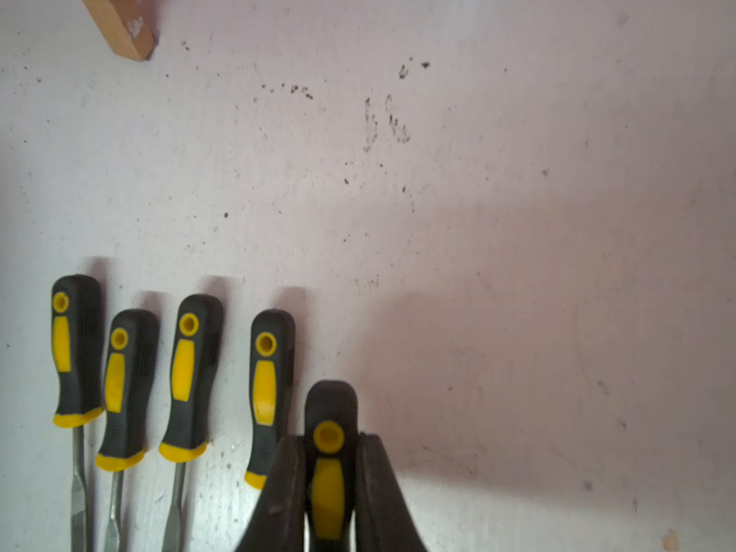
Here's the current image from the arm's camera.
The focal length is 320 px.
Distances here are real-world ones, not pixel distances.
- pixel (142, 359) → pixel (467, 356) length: 131 mm
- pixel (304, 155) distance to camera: 136 mm
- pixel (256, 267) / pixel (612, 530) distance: 154 mm
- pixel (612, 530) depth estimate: 113 mm
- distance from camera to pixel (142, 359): 125 mm
